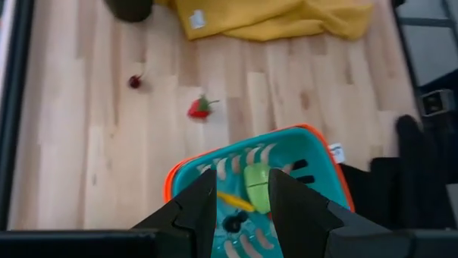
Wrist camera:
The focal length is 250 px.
Along the line the hand is pointing, how far ahead of the fingertips does the basket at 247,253 lie (inches)? A rough figure will do.
Answer:
7 inches.
In this picture, the cherry at 134,80 is left of the gripper or right?
Answer:
Left.
Which direction, left or right, aligns the end effector with the red toy strawberry at 200,111?
Answer:
Left.
How far do the fingertips need to slide left or right to match up with the basket (inches)? A rough figure will do.
Answer:
Right 1 inch.
Which direction along the image's vertical axis must the gripper shift to point at the basket?
Answer:
Down.
